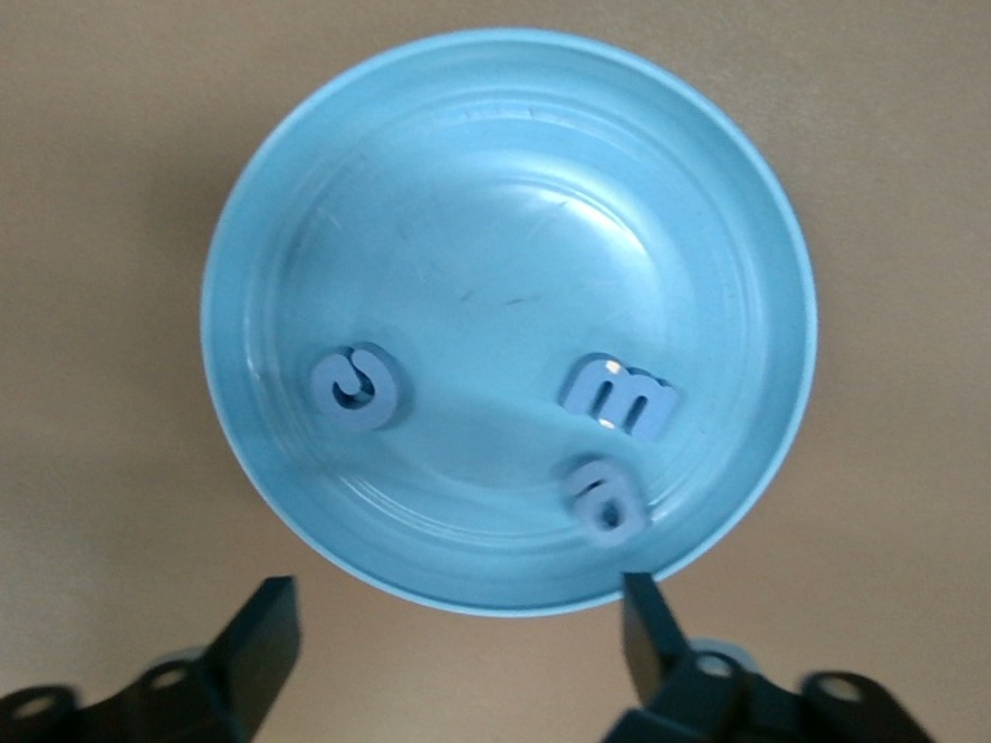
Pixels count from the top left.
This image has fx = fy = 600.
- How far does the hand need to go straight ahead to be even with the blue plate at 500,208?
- 0.046 metres forward.
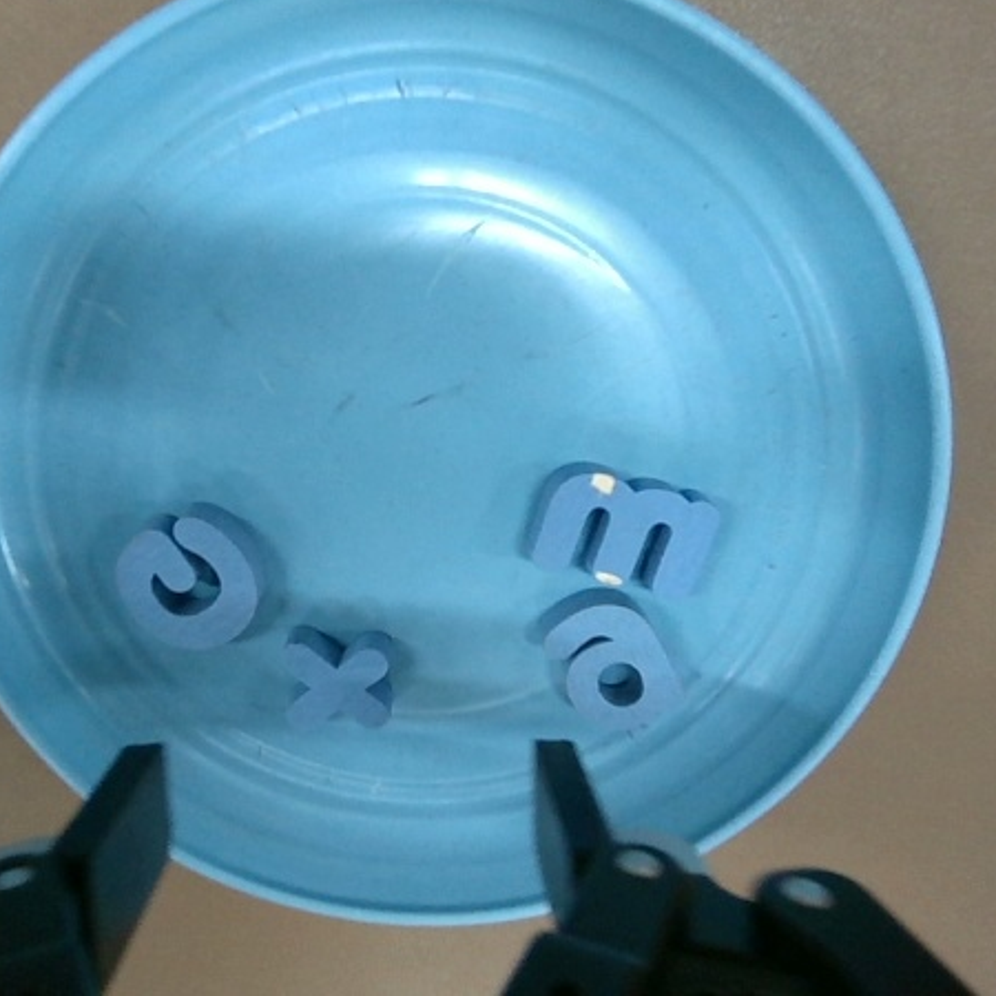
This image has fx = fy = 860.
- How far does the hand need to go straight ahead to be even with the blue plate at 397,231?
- 0.017 metres forward.
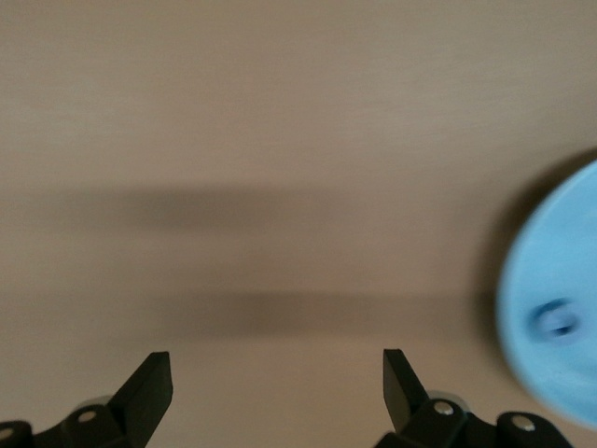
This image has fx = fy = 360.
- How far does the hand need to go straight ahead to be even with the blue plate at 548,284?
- 0.081 metres forward.
